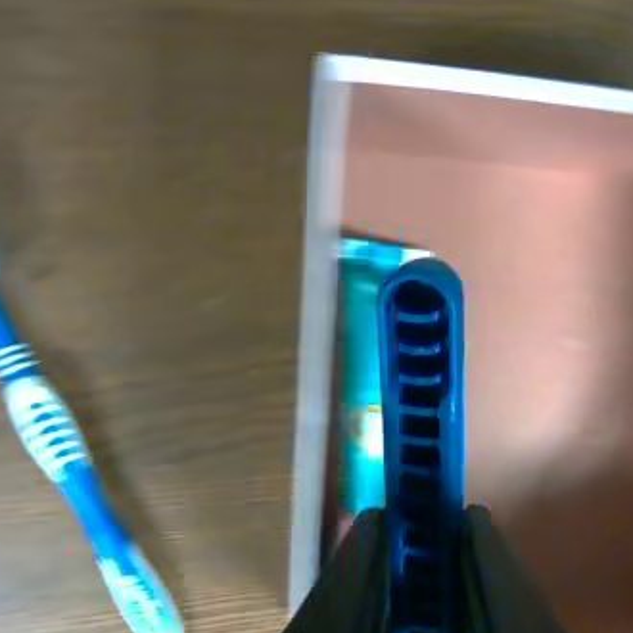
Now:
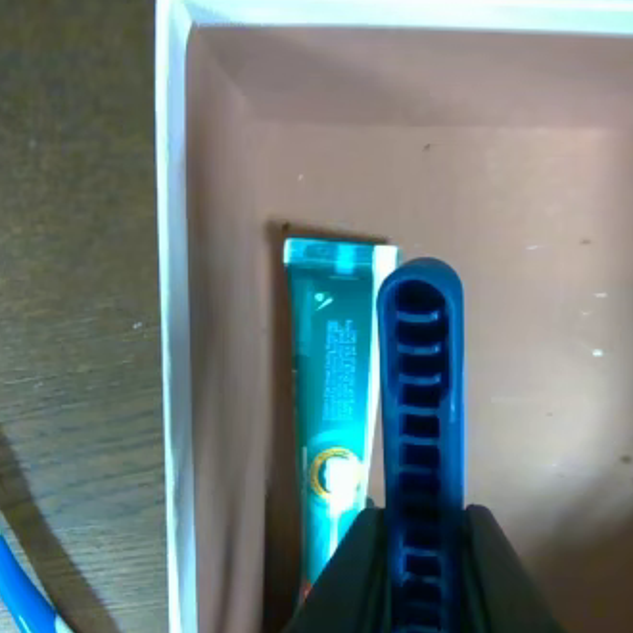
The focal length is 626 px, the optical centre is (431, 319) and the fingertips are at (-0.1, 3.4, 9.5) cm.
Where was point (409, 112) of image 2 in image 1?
[454, 150]
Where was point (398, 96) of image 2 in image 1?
[458, 137]
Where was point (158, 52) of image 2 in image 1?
[313, 99]
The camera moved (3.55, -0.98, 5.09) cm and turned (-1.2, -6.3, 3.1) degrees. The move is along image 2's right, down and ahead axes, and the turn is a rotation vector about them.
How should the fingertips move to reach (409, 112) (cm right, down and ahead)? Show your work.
Match in image 1: (454, 150)
Lens distortion: small
Without the rotation = (454, 150) rotated by (1.2, 6.3, -3.1) degrees = (514, 131)
Shift in x = 514 - 409 = 105 px
Pixels from centre = 514 - 431 = 83 px
Depth = (focal length × move right - pixels from centre × move ahead) / shift = (626 × 3.55 - 83 × 5.09) / 105 = (2222.3 - 422.47) / 105 = 1799.83 / 105 = 17.1 cm
Right of the camera = (x - centre x) × depth / focal length = (409 - 431) × 17.1 / 626 = -0.6 cm
Down from the camera = (y - centre y) × depth / focal length = (112 - 319) × 17.1 / 626 = -5.7 cm
Offset = (right, down, depth) - fingertips = (-0.6, -5.7, 17.1) - (-0.1, 3.4, 9.5) = (-0.5, -9.1, 7.6) cm
If I closed now, would that point be between the fingertips? no
